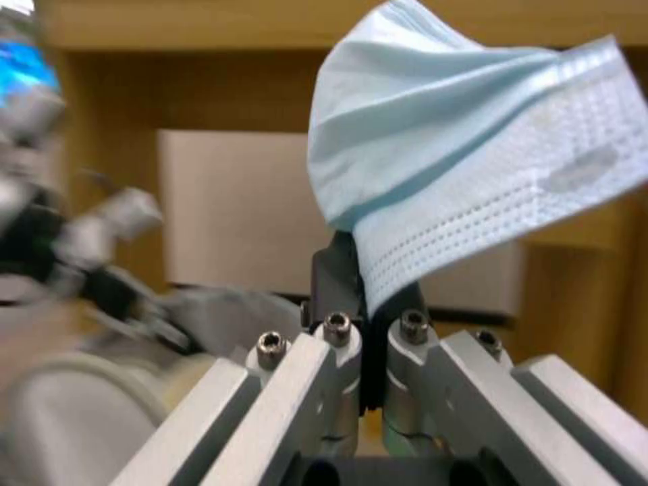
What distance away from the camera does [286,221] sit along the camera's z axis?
1.347 m

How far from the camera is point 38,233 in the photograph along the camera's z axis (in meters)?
0.272

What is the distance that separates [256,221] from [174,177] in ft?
1.166

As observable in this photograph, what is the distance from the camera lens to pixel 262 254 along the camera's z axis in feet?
4.547

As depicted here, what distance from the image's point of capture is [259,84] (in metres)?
1.004

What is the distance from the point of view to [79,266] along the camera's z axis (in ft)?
0.919

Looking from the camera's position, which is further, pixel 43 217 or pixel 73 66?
pixel 73 66

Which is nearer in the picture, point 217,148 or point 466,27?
point 466,27

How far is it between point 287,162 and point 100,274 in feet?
3.400

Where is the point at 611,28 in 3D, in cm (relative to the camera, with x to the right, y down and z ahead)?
(52.4, -29.3, 59.3)

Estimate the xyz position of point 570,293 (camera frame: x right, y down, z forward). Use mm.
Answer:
(566, 87, 747)

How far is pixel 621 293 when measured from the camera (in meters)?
0.712

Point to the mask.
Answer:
(465, 169)

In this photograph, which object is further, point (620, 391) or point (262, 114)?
point (262, 114)

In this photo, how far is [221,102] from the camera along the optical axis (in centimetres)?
102.6

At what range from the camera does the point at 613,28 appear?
582 millimetres

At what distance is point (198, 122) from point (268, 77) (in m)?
0.249

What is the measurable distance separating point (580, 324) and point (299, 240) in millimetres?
938
